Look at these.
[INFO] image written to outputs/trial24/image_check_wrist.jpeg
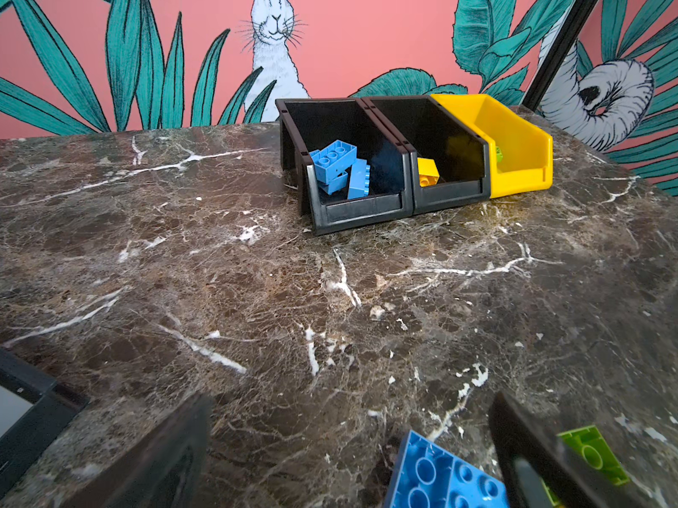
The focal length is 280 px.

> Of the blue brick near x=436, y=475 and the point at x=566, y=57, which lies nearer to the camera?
The blue brick near x=436, y=475.
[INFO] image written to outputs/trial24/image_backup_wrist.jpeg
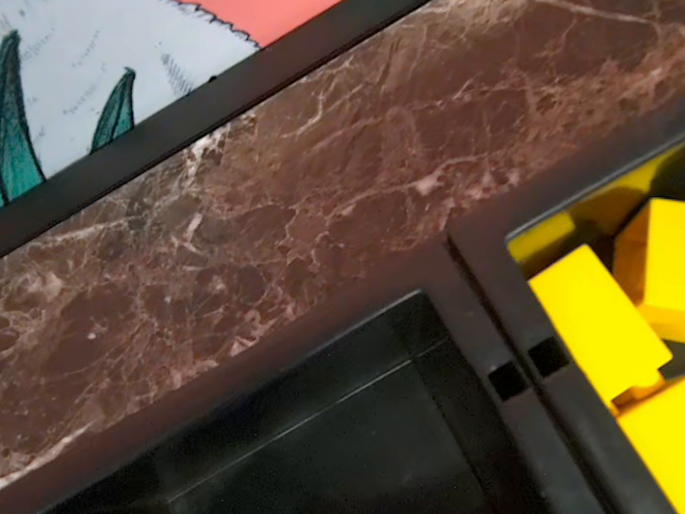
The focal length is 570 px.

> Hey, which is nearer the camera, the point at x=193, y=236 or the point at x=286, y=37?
The point at x=193, y=236.
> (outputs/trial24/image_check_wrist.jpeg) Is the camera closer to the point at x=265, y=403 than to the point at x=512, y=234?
Yes.
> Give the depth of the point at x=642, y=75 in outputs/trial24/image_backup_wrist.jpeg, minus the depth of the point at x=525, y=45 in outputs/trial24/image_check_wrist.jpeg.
-40.1cm.
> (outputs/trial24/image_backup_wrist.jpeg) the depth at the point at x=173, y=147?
Approx. 25.6cm.
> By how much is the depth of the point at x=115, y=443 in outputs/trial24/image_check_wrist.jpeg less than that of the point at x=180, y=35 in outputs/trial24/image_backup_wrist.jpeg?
5.7cm.
